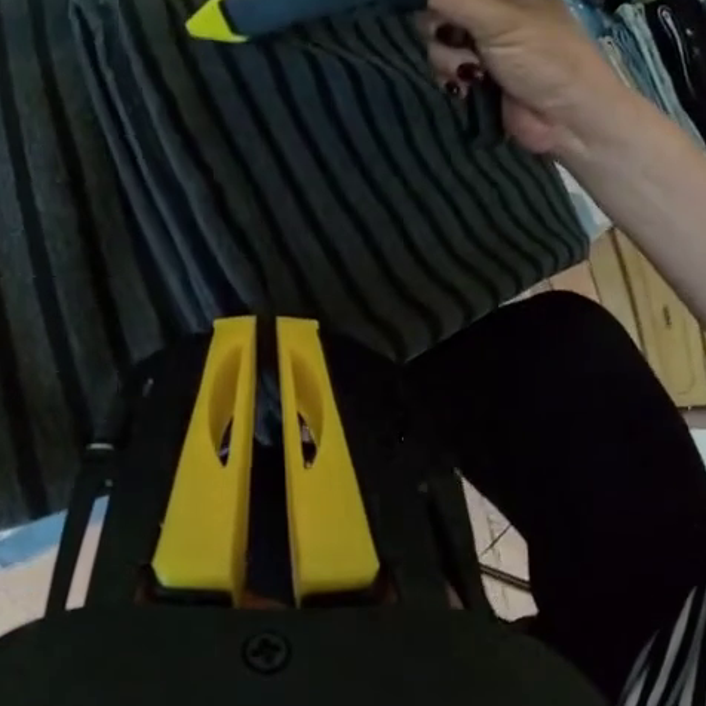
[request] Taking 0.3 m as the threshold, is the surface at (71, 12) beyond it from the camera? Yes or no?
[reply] No.
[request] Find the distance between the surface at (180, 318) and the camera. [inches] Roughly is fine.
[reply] 7 in.
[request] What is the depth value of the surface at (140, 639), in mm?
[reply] 44 mm.
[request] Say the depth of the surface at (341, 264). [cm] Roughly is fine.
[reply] 21 cm.
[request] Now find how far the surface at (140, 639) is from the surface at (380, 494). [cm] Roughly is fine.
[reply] 5 cm.
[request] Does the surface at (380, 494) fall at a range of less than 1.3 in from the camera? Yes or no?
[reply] No.
